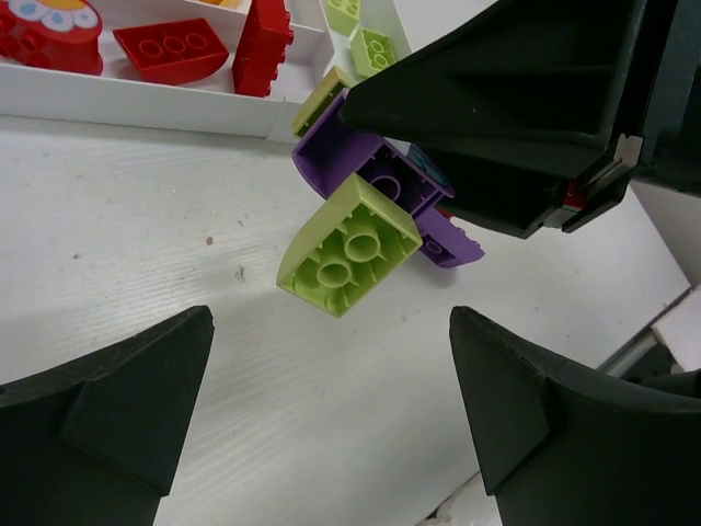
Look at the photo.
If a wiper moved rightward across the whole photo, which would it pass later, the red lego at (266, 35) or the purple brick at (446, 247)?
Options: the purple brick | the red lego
the purple brick

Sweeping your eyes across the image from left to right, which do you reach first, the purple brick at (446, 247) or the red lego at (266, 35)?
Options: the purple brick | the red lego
the red lego

